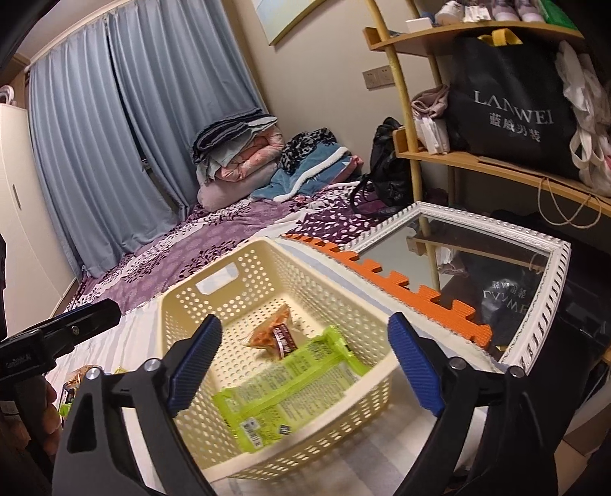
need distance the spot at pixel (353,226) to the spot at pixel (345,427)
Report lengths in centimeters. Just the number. 63
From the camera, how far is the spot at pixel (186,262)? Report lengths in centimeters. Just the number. 91
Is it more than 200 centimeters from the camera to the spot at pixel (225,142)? nope
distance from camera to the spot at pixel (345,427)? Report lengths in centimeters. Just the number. 16
